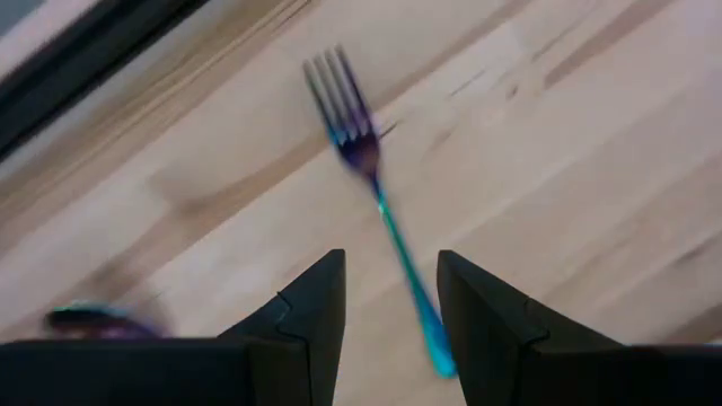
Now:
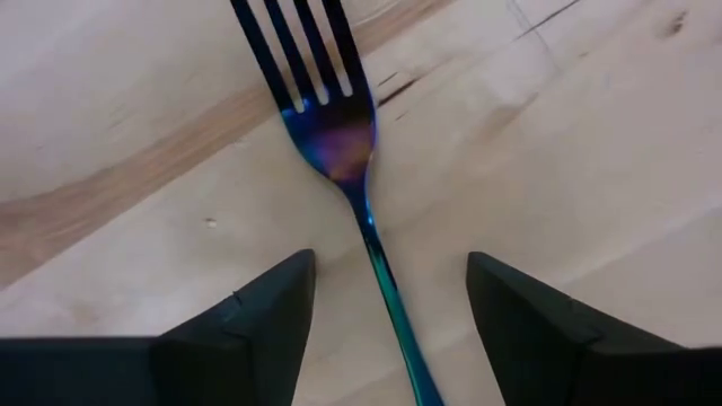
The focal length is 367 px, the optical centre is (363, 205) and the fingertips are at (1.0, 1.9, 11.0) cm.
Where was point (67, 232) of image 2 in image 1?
[226, 212]
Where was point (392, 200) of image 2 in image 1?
[391, 185]
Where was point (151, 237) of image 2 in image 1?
[268, 215]
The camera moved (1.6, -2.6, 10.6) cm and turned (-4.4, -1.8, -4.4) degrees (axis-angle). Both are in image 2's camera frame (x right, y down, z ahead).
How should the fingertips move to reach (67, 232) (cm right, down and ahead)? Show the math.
Match in image 1: (226, 212)
Lens distortion: small
Without the rotation = (226, 212) rotated by (4.4, 1.8, 4.4) degrees = (240, 174)
Parallax in x = 240 - 67 = 173 px
Pixels from centre = 240 - 363 = -123 px
Depth = (focal length * move right - pixels from centre * move ahead) / parallax = (367 * 1.6 - (-123) * 10.6) / 173 = (587.2 - (-1303.8)) / 173 = 1891 / 173 = 10.9 cm
Right of the camera ≈ -9.0 cm
Down from the camera ≈ 0.8 cm
From the fingertips = (right, down, depth) - fingertips = (-9.0, 0.8, 10.9) - (1.0, 1.9, 11.0) = (-10.0, -1.1, -0.1) cm
Would the fingertips close on that exact spot? no
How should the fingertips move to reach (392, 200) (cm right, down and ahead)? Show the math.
Match in image 1: (391, 185)
Lens distortion: small
Without the rotation = (391, 185) rotated by (4.4, 1.8, 4.4) degrees = (405, 159)
Parallax in y = 159 - 200 = -41 px
Pixels from centre = 159 - 205 = -46 px
Depth = (focal length * move down - pixels from centre * move ahead) / parallax = (367 * (-2.6) - (-46) * 10.6) / (-41) = (-954.2 - (-487.6)) / (-41) = -466.6 / (-41) = 11.4 cm
Right of the camera = (x - centre x) * depth / focal length = (392 - 363) * 11.4 / 367 = 0.9 cm
Down from the camera = (y - centre y) * depth / focal length = (200 - 205) * 11.4 / 367 = -0.2 cm
From the fingertips = (right, down, depth) - fingertips = (0.9, -0.2, 11.4) - (1.0, 1.9, 11.0) = (-0.1, -2.1, 0.4) cm
Would the fingertips close on that exact spot? no
